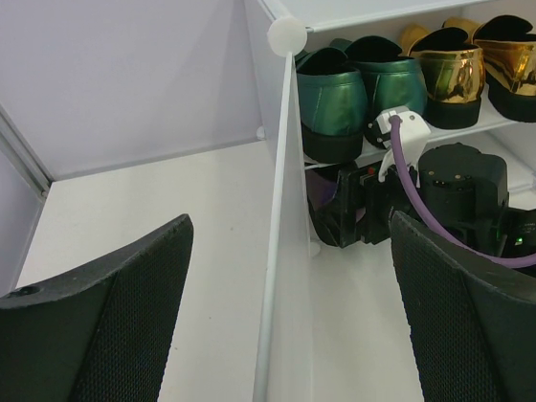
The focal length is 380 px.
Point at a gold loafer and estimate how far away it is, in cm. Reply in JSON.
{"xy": [524, 61], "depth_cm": 45.7}
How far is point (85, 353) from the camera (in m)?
0.073
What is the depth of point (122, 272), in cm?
8.9
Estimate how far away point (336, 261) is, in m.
0.538
